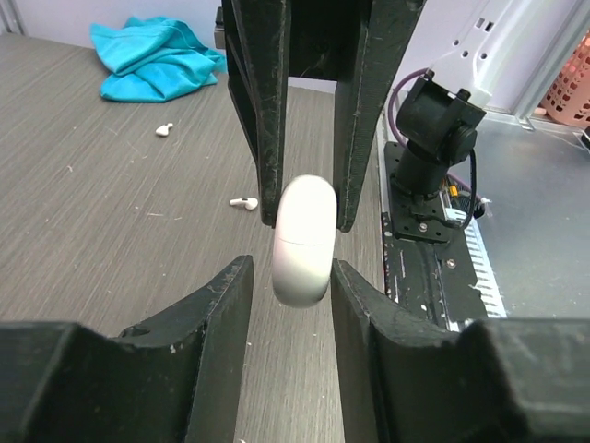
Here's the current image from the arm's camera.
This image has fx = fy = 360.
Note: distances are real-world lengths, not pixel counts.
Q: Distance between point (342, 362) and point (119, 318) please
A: The distance is about 274 millimeters.
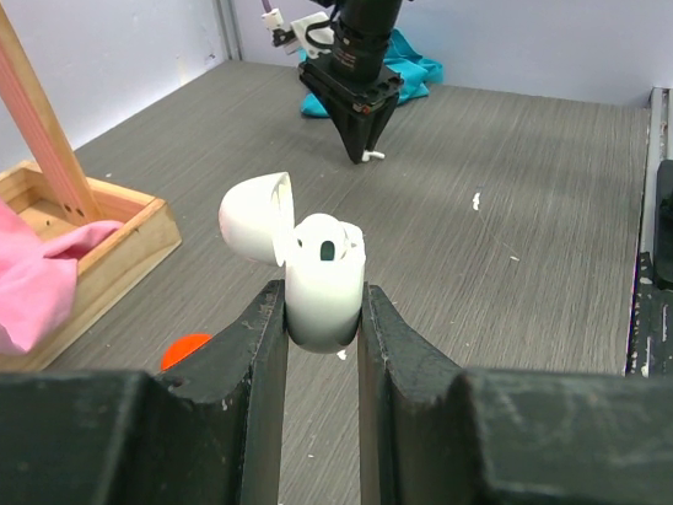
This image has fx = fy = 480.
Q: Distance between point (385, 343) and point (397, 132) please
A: The distance is about 573 millimeters.
